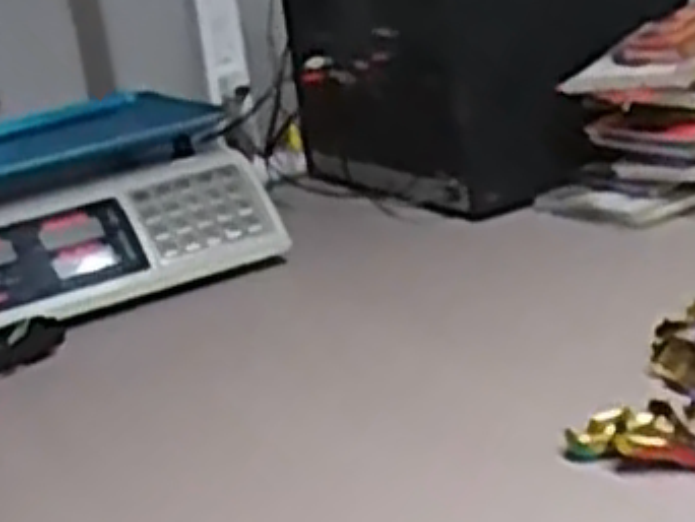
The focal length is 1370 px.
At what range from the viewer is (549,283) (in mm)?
1226

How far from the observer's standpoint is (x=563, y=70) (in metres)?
1.339

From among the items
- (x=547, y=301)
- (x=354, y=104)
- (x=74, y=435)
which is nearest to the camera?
(x=74, y=435)

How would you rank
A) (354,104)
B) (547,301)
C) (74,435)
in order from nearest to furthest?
1. (74,435)
2. (547,301)
3. (354,104)

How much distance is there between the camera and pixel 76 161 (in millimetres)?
1249

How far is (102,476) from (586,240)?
1.565 ft

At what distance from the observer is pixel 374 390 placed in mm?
1164

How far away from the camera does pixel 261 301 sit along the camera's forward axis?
121.3cm

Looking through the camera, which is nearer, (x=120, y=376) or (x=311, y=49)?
(x=120, y=376)

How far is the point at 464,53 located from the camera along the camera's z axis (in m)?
1.276

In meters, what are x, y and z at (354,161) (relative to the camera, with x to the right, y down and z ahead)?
(0.007, -0.105, 1.452)

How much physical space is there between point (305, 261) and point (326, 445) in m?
0.204

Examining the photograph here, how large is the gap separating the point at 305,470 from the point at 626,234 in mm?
360

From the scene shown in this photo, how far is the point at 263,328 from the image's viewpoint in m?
1.197

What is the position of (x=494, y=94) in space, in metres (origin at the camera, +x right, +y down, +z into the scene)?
(0.138, -0.157, 1.304)

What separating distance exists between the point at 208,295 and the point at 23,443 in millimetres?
222

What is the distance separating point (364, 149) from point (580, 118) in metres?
0.225

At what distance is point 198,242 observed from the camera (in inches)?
49.12

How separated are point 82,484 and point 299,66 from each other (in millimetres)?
584

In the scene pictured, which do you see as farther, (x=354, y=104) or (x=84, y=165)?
(x=354, y=104)

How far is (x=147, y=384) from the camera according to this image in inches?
45.21

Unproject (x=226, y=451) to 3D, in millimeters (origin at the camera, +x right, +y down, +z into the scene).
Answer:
(-101, 160, 1141)
